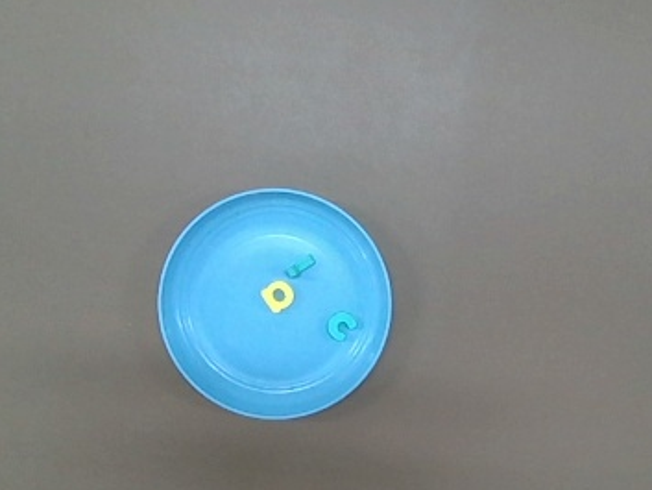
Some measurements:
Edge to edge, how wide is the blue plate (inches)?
7.8
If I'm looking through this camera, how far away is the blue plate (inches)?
24.7
